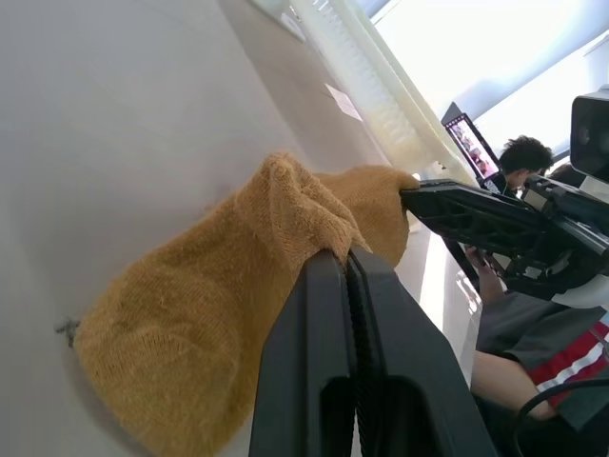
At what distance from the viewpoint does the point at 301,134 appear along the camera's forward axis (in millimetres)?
373

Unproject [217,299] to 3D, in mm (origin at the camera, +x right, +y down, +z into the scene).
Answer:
(-30, 24, 130)

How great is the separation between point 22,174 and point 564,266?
0.236 m

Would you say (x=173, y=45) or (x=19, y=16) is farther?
(x=173, y=45)

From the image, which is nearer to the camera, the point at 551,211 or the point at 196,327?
the point at 196,327

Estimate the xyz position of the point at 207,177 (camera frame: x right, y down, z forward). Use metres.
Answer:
(-0.054, -0.029, 0.210)

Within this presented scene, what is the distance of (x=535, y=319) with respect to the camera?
813mm

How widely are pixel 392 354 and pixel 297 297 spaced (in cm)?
2.2

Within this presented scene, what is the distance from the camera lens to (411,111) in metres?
0.314

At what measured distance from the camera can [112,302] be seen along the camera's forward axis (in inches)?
4.50

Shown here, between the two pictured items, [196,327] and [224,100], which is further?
[224,100]

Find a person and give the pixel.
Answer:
(522, 157)

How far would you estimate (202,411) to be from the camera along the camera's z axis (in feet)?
0.369

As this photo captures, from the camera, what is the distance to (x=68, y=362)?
0.107 metres

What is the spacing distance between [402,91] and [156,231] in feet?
0.808

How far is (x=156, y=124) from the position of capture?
201mm

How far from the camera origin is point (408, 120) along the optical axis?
0.317 metres

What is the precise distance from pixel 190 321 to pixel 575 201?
185 mm
